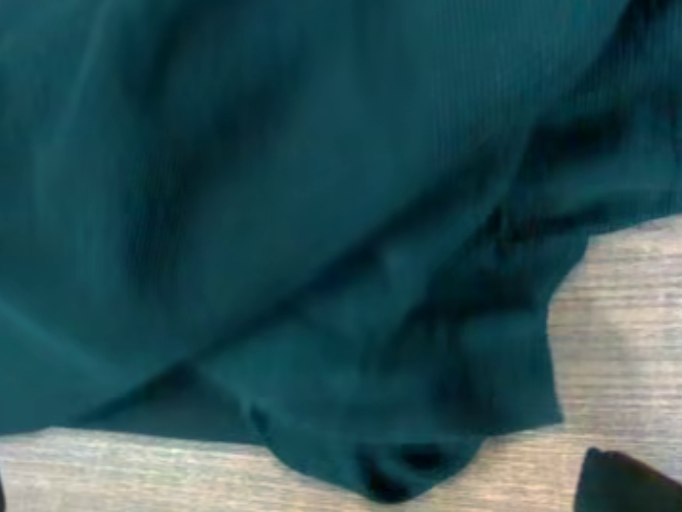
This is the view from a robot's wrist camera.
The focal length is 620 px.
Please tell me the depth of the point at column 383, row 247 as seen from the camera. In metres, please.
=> About 0.132 metres
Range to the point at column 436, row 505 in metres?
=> About 0.166 metres
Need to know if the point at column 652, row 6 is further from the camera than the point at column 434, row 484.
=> No
